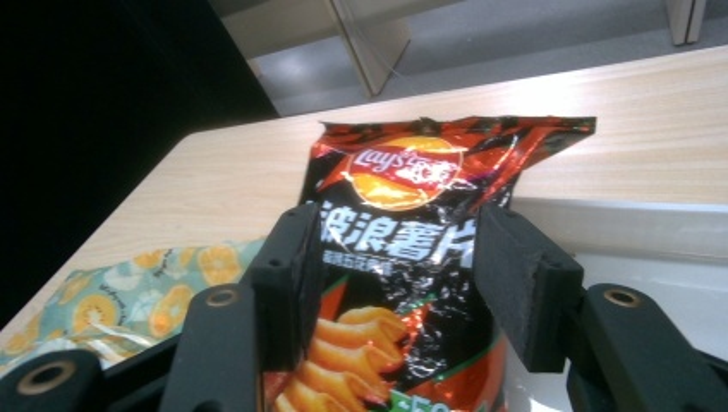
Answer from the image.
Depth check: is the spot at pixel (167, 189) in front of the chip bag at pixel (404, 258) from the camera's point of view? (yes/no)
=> No
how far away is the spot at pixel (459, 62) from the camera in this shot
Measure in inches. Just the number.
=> 66.5
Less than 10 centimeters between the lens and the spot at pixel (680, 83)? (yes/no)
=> No
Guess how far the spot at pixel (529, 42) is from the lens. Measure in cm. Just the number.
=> 157.5
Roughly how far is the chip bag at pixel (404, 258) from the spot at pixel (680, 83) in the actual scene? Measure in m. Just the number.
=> 0.304
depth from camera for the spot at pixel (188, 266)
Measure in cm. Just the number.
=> 34.9
